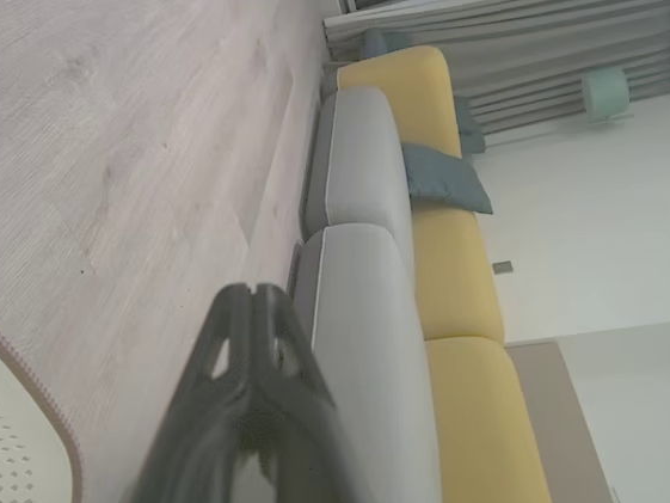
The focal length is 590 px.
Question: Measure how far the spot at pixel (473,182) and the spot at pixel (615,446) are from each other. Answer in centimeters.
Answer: 139.7 centimeters

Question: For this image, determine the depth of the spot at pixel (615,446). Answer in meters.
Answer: 2.663 meters

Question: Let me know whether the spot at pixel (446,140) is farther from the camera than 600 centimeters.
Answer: nope

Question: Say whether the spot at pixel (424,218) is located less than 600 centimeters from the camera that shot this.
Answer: yep

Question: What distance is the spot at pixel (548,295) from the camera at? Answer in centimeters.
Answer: 296.1 centimeters

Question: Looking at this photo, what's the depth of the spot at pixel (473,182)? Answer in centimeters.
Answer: 316.3 centimeters

